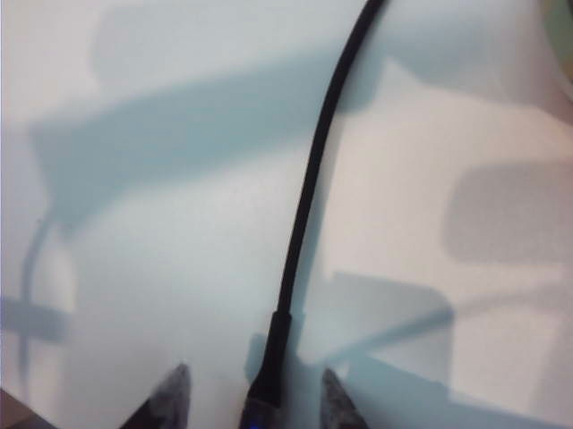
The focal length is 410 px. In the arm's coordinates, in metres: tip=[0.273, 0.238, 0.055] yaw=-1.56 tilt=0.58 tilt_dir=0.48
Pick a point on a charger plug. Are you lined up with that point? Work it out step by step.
Charger plug: pixel (260, 406)
Where the gripper would land: (281, 341)
Gap right in the image ~ -0.005 m
Gap up in the image ~ -0.018 m
Image right, in the arm's axes = (cos(yaw), sin(yaw)) = (cos(-1.56), sin(-1.56)) = (0.011, -1.000)
Image up, in the arm's axes = (-sin(yaw), cos(yaw)) = (1.000, 0.011)
Move = gap right * image right + gap up * image up = -0.005 * (0.011, -1.000) + (-0.018) * (1.000, 0.011) = (-0.018, 0.005) m
New position = tip + move = (0.273, 0.238) + (-0.018, 0.005) = (0.255, 0.243) m
Length of the move = sqrt((-0.018)**2 + 0.005**2) = 0.019 m
Lined up (within 0.02 m)? 0.019 < 0.02, so yes
